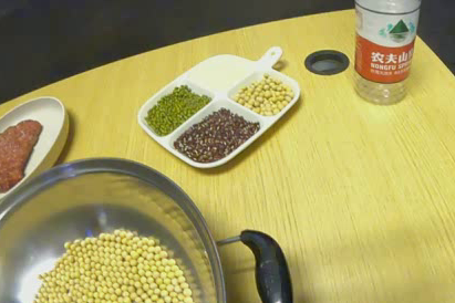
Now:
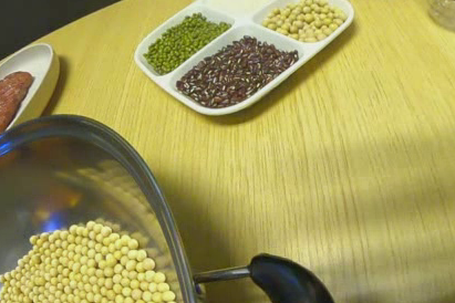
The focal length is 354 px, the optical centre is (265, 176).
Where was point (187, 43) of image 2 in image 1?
[178, 111]
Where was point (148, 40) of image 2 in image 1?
[147, 105]
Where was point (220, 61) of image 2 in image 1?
[205, 127]
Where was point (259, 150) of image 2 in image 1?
[233, 194]
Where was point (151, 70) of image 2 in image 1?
[152, 131]
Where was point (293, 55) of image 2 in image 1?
[256, 125]
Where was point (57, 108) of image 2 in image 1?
[70, 155]
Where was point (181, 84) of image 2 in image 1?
[176, 144]
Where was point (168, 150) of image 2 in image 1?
hidden
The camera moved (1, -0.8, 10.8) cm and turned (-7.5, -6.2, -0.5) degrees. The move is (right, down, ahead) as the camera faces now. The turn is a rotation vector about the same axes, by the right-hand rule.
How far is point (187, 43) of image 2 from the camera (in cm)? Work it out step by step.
Same point in image 1: (178, 111)
Lens distortion: too large to triangulate
Estimated depth ≈ 28.0 cm
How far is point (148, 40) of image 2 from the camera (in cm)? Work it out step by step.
Same point in image 1: (147, 105)
Lens distortion: too large to triangulate
Estimated depth ≈ 29.5 cm
